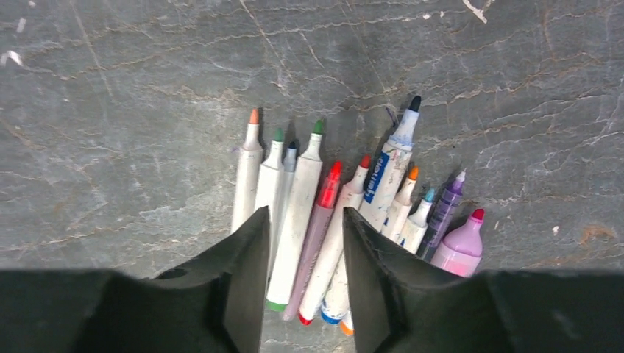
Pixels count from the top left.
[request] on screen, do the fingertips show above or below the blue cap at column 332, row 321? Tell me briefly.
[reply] The fingertips appear above the blue cap at column 332, row 321 in the frame.
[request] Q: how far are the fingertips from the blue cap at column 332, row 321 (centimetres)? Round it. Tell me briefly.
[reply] Close to 8 cm.
